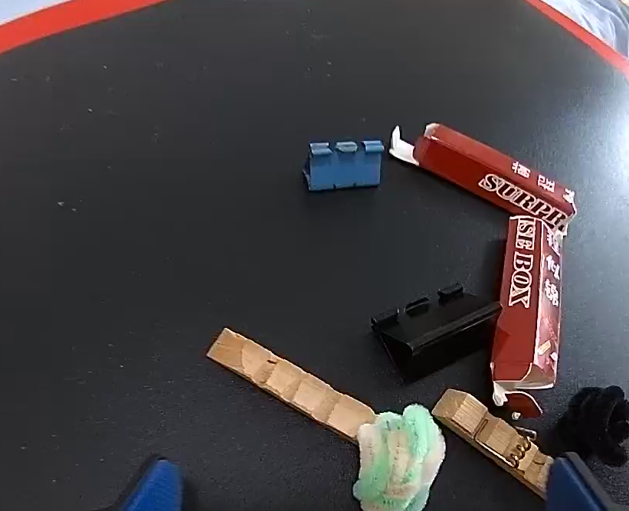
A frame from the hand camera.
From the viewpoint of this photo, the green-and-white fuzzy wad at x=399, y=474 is 5 inches away.
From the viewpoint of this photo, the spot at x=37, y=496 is 5 inches away.
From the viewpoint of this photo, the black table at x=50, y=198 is 8 inches away.
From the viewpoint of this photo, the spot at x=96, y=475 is 5 inches away.
